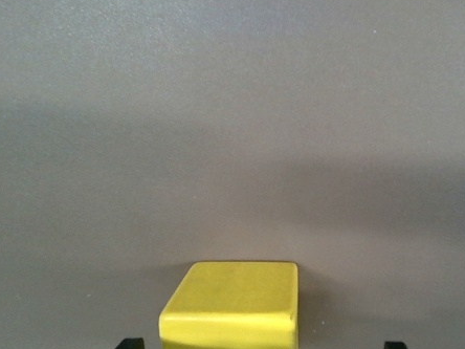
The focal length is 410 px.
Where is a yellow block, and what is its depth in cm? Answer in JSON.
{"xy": [227, 322], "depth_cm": 14.2}
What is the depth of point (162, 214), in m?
0.184
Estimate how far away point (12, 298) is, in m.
0.197
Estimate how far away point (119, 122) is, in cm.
17.3
